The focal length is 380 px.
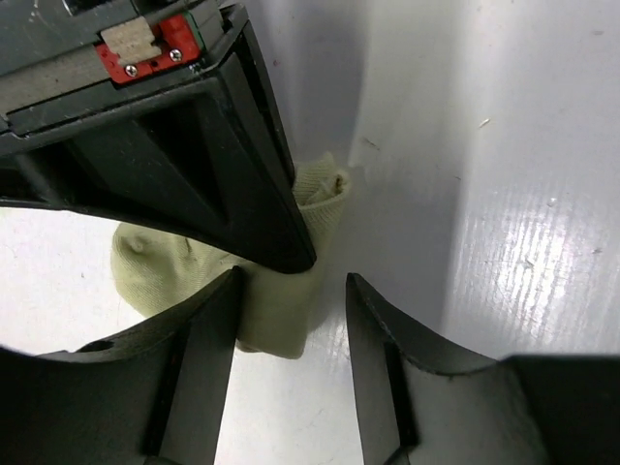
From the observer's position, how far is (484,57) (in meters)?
0.124

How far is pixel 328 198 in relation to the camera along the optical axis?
14.5cm

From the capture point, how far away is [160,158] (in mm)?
100

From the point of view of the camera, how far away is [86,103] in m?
0.080

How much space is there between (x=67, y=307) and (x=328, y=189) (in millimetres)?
171

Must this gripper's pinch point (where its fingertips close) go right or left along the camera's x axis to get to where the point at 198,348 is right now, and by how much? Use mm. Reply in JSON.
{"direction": "left", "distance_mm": 21}

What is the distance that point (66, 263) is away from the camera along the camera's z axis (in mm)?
208

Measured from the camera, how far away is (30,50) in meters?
0.070

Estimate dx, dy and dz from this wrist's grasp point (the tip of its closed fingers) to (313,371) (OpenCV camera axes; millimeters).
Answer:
(8, 42, 17)

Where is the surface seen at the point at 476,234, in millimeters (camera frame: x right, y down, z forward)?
(59, 0, 134)

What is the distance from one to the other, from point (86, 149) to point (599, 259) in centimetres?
15.9

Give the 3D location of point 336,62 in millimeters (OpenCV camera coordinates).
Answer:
(10, -64, 141)

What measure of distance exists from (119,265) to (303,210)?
0.274ft

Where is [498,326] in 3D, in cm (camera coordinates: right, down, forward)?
(6.9, 3.3, 13.6)

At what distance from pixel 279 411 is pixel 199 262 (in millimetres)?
79

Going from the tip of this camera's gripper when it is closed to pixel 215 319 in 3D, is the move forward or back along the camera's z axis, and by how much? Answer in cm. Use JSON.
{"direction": "back", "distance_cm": 4.3}

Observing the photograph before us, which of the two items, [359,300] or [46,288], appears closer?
[359,300]

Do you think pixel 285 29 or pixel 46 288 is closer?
pixel 285 29

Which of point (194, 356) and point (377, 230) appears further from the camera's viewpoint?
point (377, 230)

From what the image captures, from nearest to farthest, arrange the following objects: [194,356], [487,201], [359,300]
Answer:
1. [194,356]
2. [359,300]
3. [487,201]

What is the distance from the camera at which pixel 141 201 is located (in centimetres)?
11.5

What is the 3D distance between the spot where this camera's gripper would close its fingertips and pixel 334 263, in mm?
18

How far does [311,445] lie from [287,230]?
0.359 ft

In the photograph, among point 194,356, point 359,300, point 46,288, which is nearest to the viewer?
point 194,356

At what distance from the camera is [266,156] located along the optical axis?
0.104 meters

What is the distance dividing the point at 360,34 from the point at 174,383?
127 mm

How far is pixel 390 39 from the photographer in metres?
0.133
